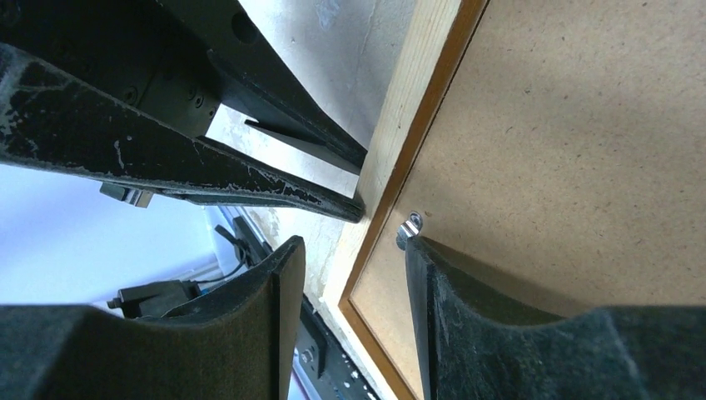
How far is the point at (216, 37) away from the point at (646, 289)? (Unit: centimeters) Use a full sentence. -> Between the point at (216, 37) and the point at (646, 289), the distance is 12.8 centimeters.
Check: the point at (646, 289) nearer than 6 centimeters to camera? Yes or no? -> No.
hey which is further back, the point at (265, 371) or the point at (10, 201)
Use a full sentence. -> Of the point at (265, 371) and the point at (10, 201), the more distant from the viewpoint is the point at (10, 201).
